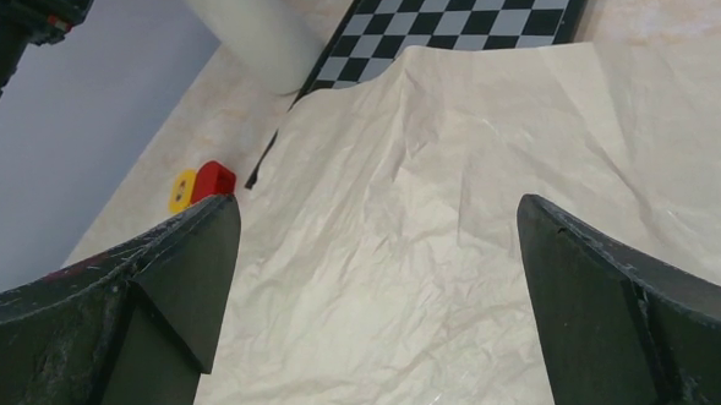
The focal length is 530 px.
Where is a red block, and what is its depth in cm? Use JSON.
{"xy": [217, 180], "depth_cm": 63.7}
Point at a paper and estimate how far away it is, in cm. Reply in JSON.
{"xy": [667, 140], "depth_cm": 41.5}
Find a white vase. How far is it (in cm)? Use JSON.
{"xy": [260, 29], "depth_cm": 62.8}
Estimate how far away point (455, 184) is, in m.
0.45
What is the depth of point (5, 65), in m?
0.45
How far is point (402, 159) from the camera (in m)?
0.48
